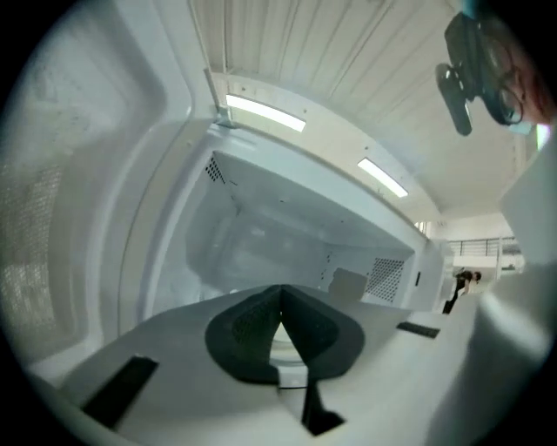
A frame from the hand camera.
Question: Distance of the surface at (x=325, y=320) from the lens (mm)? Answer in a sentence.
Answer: The surface at (x=325, y=320) lies at roughly 56 mm from the camera.

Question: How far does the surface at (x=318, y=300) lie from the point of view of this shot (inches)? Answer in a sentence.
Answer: From the viewpoint of this photo, the surface at (x=318, y=300) is 2.9 in away.

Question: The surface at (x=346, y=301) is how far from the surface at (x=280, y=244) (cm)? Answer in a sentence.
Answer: The distance of the surface at (x=280, y=244) from the surface at (x=346, y=301) is about 29.4 cm.

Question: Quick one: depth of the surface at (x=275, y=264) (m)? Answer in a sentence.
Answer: From the viewpoint of this photo, the surface at (x=275, y=264) is 0.353 m away.

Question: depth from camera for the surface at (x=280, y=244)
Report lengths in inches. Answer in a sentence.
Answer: The distance from the camera to the surface at (x=280, y=244) is 14.1 in.

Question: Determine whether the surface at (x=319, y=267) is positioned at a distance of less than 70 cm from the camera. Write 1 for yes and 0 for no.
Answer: 1

